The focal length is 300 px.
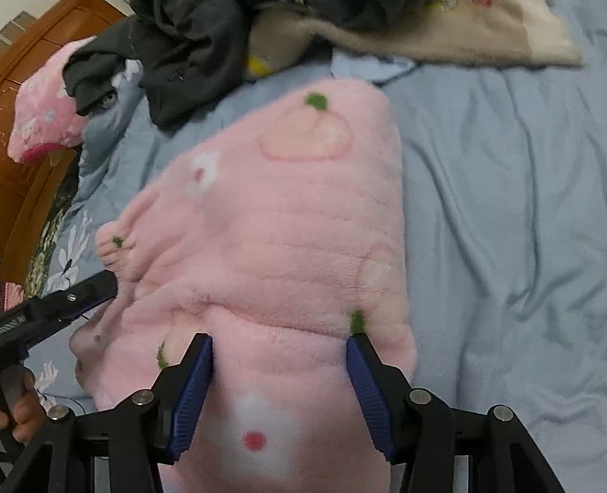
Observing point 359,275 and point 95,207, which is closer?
point 359,275

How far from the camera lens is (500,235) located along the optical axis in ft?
0.47

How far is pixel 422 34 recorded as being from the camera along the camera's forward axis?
204 millimetres

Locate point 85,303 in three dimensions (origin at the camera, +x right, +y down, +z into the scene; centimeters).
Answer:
(-14.5, 3.6, 15.8)

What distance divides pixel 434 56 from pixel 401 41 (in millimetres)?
34

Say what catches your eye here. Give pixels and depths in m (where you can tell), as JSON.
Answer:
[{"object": "pink pillow", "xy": [46, 114], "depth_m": 0.405}, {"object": "folded pink fleece garment", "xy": [279, 246]}, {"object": "light blue bedsheet", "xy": [521, 201], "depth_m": 0.139}]

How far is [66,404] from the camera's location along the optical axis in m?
0.30

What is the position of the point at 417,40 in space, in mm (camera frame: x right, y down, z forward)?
(106, -184, 205)

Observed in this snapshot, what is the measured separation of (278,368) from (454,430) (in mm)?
68

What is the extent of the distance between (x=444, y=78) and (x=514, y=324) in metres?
0.19

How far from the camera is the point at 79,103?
0.37m

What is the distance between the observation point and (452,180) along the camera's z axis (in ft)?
0.54

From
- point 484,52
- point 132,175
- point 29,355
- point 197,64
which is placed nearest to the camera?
point 484,52

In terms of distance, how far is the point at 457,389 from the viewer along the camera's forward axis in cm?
13.2

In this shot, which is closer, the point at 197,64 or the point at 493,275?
the point at 493,275

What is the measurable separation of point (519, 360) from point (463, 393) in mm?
37

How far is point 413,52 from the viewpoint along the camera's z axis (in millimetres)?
208

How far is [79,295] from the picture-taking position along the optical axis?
15.6cm
